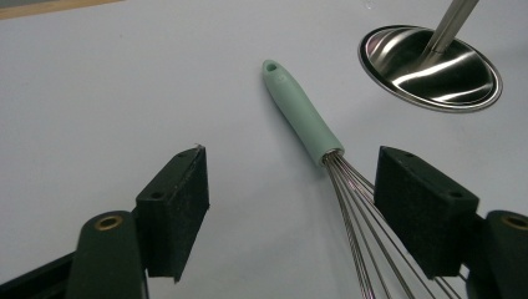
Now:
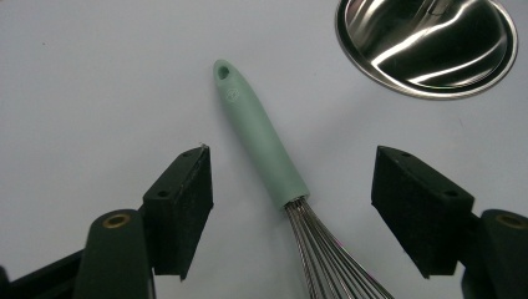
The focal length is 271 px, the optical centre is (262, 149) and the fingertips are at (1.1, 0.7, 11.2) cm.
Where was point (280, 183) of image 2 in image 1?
[318, 138]
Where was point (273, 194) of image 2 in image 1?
[310, 150]
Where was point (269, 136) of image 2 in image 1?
[308, 106]
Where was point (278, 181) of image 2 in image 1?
[316, 137]
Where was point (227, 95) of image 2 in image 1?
[276, 78]
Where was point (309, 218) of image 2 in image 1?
[347, 170]
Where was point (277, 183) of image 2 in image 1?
[315, 139]
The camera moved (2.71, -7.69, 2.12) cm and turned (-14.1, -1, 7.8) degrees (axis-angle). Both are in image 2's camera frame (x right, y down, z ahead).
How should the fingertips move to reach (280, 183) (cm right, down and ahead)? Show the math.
Same point in image 1: (318, 138)
Lens distortion: small
With the camera's turn undone = (318, 138) rotated by (14.1, 1, -7.8) degrees = (319, 61)
Parallax in y = 61 − 183 = -122 px
Pixels from centre = 61 − 149 = -88 px
Depth = (focal length × move down − pixels from centre × move ahead) / parallax = (271 × (-7.69) − (-88) × 2.12) / (-122) = (-2083.99 − (-186.56)) / (-122) = -1897.43 / (-122) = 15.6 cm
Right of the camera = (x − centre x) × depth / focal length = (280 − 262) × 15.6 / 271 = 1.0 cm
Down from the camera = (y − centre y) × depth / focal length = (183 − 149) × 15.6 / 271 = 2.0 cm
Offset = (right, down, depth) − fingertips = (1.0, 2.0, 15.6) − (1.1, 0.7, 11.2) = (-0.1, 1.3, 4.4) cm
Between the fingers? no
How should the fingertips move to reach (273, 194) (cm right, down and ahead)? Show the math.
Same point in image 1: (310, 150)
Lens distortion: small
With the camera's turn undone = (310, 150) rotated by (14.1, 1, -7.8) degrees = (312, 75)
Parallax in y = 75 − 194 = -119 px
Pixels from centre = 75 − 149 = -74 px
Depth = (focal length × move down − pixels from centre × move ahead) / parallax = (271 × (-7.69) − (-74) × 2.12) / (-119) = (-2083.99 − (-156.88)) / (-119) = -1927.11 / (-119) = 16.2 cm
Right of the camera = (x − centre x) × depth / focal length = (273 − 262) × 16.2 / 271 = 0.7 cm
Down from the camera = (y − centre y) × depth / focal length = (194 − 149) × 16.2 / 271 = 2.7 cm
Offset = (right, down, depth) − fingertips = (0.7, 2.7, 16.2) − (1.1, 0.7, 11.2) = (-0.4, 2.0, 5.0) cm
Between the fingers? no
